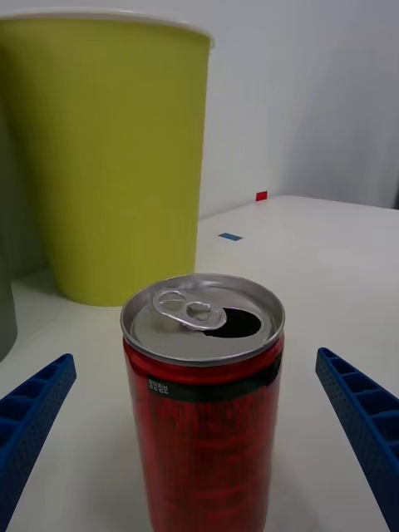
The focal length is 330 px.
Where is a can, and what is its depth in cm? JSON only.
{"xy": [204, 400], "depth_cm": 8.7}
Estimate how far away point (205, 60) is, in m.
0.278
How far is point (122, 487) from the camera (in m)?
0.155
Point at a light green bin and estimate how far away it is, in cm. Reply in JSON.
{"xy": [109, 158], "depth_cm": 25.4}
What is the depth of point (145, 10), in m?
0.417
